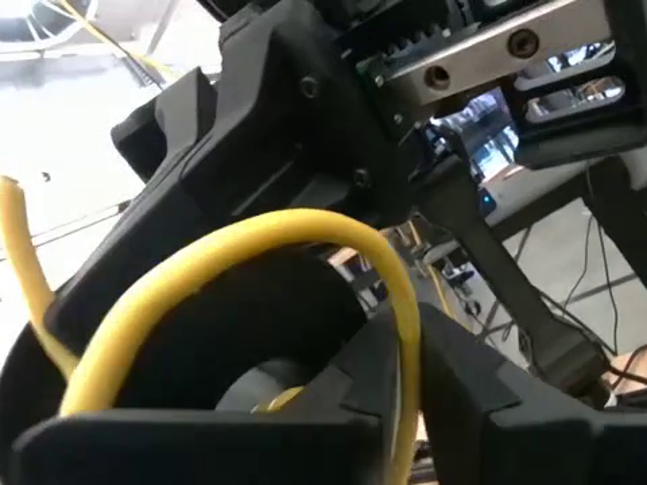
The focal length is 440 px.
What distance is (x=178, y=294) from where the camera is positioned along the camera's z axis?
7.0cm

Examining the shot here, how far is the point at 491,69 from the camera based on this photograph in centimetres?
9.5

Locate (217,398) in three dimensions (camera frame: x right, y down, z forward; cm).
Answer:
(-1.8, 2.7, 7.6)

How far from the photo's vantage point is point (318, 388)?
0.209 ft

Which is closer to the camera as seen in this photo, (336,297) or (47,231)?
(336,297)

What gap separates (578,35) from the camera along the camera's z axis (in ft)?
0.27

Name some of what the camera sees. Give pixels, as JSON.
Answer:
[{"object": "cord", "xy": [268, 229]}]

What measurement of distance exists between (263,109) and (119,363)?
2.27 inches

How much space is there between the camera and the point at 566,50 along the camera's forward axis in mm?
84

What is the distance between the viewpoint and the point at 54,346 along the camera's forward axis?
0.260 feet

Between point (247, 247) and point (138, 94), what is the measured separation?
3.44 metres

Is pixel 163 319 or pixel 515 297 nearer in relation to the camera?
pixel 163 319

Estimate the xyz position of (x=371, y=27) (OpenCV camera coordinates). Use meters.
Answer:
(0.012, -0.052, 0.105)

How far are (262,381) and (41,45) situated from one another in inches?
104.77

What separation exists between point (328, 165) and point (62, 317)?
6.6cm

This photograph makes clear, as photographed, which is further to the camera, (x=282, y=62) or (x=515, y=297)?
(x=515, y=297)

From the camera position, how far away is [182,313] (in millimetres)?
74

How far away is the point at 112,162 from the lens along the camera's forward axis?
3737 millimetres
